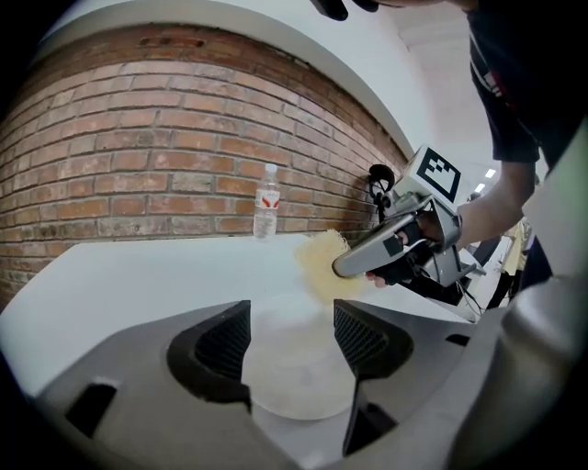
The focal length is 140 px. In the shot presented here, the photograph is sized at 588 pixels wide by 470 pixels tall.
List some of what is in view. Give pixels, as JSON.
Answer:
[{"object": "brick wall", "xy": [139, 139]}, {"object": "plate", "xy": [294, 372]}, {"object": "clear water bottle", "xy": [266, 203]}]

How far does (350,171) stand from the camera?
0.629 meters

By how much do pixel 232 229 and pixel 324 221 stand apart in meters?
0.398

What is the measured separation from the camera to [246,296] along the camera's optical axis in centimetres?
18.8

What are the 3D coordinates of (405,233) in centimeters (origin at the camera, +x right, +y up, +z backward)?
(11.8, 0.0, -12.4)

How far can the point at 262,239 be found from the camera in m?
0.406

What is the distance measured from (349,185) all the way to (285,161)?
1.237ft

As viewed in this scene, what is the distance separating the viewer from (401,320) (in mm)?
48

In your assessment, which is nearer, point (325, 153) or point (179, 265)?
point (179, 265)

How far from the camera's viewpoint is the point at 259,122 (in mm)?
354

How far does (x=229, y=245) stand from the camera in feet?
1.166

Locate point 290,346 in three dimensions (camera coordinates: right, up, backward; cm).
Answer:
(-0.4, -12.1, -12.5)

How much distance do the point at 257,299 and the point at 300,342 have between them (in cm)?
8.7

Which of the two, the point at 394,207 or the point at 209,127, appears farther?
the point at 209,127

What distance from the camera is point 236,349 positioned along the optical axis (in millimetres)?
70

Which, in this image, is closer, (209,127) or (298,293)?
(298,293)

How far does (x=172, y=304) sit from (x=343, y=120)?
82.2 centimetres

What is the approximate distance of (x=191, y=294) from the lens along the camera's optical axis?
16.7 cm
